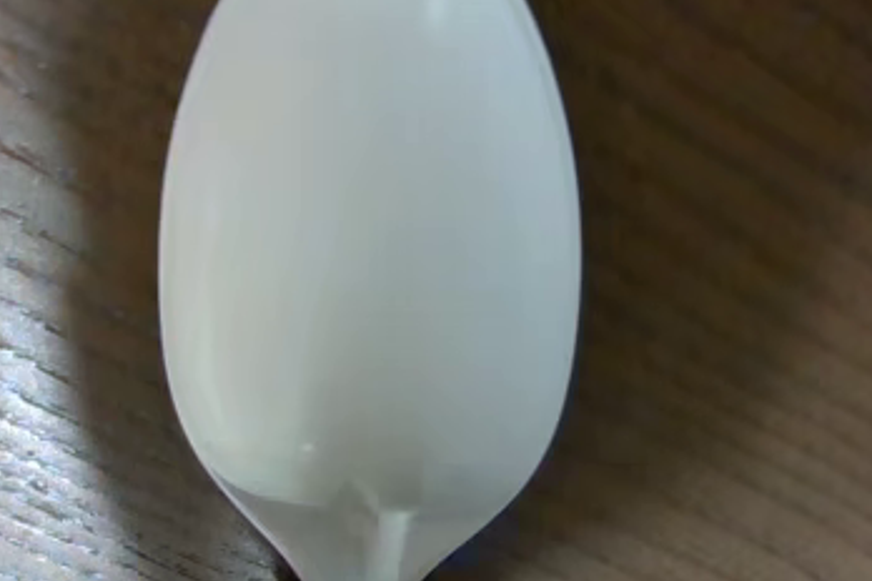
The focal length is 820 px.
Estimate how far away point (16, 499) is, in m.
0.086
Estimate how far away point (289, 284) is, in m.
0.073
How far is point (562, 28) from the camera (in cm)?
6.5
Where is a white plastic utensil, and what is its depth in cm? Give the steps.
Location: (369, 221)
Edges: (166, 350), (572, 350)
Span in the image = 572 − 166 = 406 px
True span ≈ 3.8 cm
Depth = focal length × true span / span in the image = 820 × 3.8 / 406 = 7.7 cm
